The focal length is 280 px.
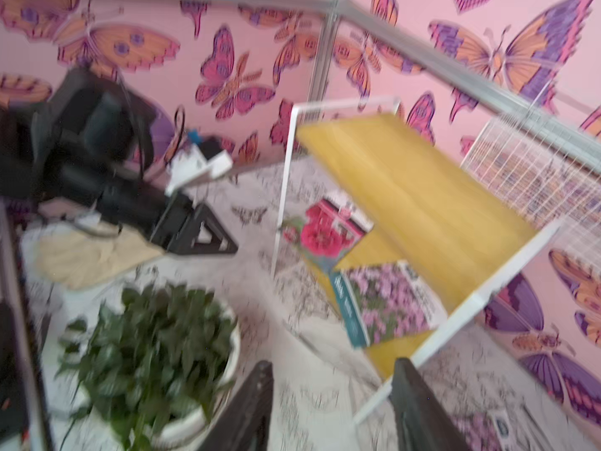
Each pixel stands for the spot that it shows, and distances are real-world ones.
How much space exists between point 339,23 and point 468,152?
45.9cm

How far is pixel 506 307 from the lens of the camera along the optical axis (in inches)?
23.10

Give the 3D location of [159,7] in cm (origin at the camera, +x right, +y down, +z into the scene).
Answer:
(-25.7, -37.5, 54.2)

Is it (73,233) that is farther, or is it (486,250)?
(73,233)

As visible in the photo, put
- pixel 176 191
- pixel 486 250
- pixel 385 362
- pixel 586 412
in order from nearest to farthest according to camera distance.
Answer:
pixel 486 250 < pixel 176 191 < pixel 385 362 < pixel 586 412

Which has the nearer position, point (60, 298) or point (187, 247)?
point (187, 247)

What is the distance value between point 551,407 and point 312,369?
1.603 ft

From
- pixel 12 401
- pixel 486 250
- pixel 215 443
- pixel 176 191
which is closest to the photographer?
pixel 215 443

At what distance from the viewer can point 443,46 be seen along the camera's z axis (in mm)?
527

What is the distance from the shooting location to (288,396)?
1.583 ft

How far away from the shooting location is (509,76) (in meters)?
0.453

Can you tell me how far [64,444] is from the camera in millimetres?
416

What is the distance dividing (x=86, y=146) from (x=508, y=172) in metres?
0.638

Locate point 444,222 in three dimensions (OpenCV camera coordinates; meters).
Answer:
(0.163, -0.003, 0.304)

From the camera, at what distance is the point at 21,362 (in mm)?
462

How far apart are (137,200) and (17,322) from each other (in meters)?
0.346

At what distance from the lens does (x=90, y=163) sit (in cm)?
30.8

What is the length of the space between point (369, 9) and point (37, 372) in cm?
87.7

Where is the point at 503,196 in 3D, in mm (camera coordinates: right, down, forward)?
(406, -53, 521)

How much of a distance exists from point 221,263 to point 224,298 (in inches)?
2.97

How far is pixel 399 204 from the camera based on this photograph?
0.312 meters

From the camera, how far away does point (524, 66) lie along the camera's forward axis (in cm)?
43.2

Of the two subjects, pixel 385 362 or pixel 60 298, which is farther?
pixel 60 298
